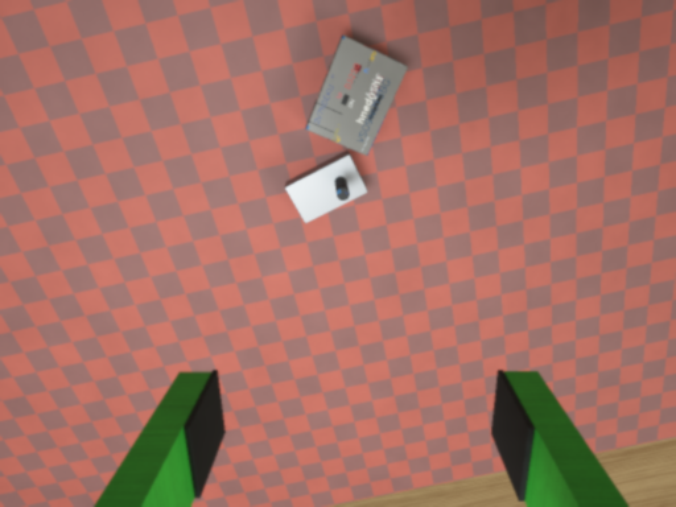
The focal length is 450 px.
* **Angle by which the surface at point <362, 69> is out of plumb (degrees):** 90
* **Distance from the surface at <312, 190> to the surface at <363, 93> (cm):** 10.0
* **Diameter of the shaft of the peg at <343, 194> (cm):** 1.2
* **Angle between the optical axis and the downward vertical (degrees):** 24
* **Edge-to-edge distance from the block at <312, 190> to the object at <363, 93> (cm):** 0.5
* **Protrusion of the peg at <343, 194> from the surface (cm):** 4.0
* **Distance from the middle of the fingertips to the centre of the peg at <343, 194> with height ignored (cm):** 2.6
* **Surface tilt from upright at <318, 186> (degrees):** 90
